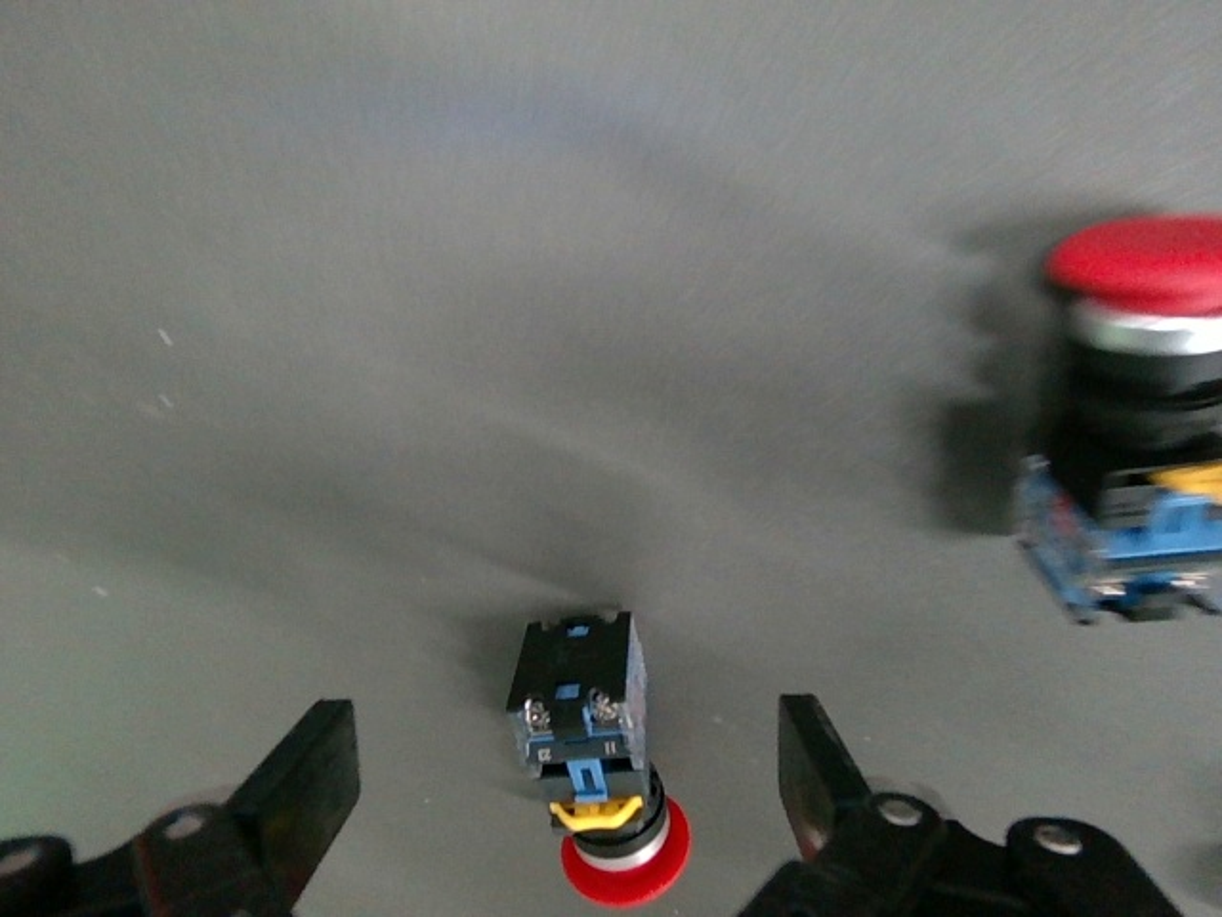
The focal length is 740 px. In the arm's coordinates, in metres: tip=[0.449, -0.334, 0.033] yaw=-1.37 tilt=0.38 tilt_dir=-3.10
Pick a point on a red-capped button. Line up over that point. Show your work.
Red-capped button: at (1148, 266)
Spot straight below the gripper: (571, 736)
Offset right in the image ≈ 0.102 m
Offset up in the image ≈ 0.102 m
Image right, in the arm's axes = (cos(yaw), sin(yaw)) = (cos(-1.37), sin(-1.37)) = (0.199, -0.980)
Image up, in the arm's axes = (-sin(yaw), cos(yaw)) = (0.980, 0.199)
Move = offset right × image right + offset up × image up = 0.102 × (0.199, -0.980) + 0.102 × (0.980, 0.199) = (0.120, -0.080) m
New position = tip + move = (0.449, -0.334) + (0.120, -0.080) = (0.569, -0.414) m
Distance to move = √(0.120² + (-0.080)²) = 0.144 m
Already lined up (within 0.02 m)? 0.144 ≥ 0.02, so no
